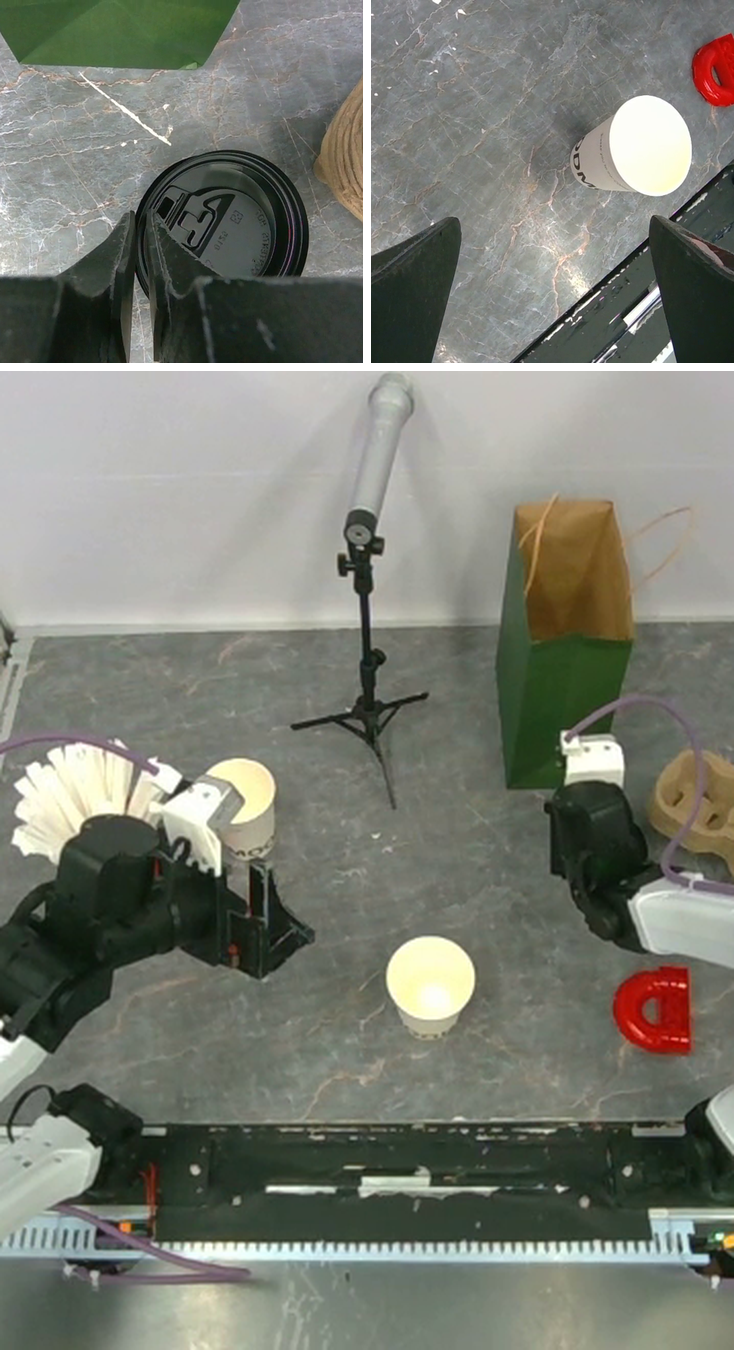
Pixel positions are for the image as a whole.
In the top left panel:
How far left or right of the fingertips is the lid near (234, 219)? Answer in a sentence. That's 5.0 centimeters to the right.
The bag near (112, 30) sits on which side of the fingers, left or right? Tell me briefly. Left, no doubt.
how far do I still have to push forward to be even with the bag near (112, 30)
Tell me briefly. 8.1 centimeters from the fingertips.
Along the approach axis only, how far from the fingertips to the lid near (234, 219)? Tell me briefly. 1.4 centimeters ahead.
